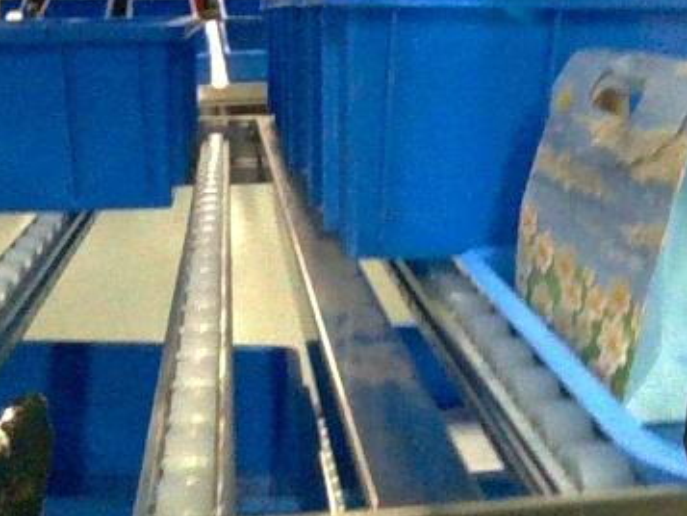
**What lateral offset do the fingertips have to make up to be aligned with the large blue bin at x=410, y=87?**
5.3cm right

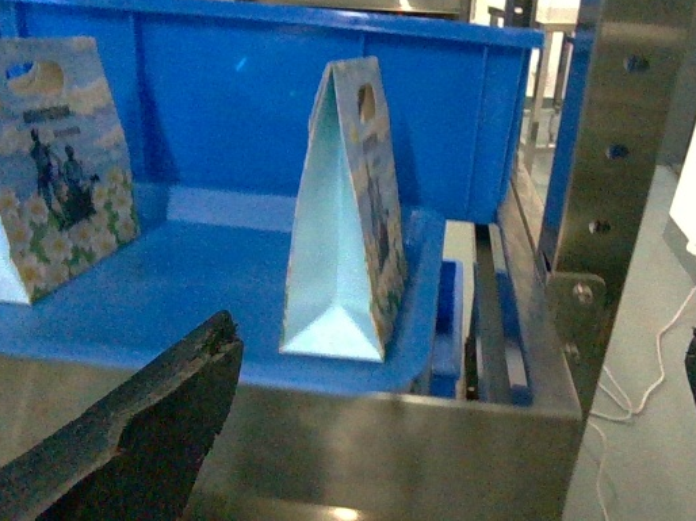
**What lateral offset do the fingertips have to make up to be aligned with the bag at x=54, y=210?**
24.5cm left

